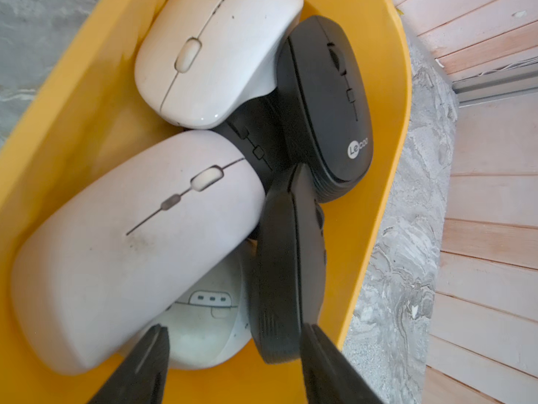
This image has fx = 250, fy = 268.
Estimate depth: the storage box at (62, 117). 6.9 centimetres
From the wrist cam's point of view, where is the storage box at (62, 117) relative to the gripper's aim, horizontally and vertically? left: 4.9 centimetres; up: 7.5 centimetres
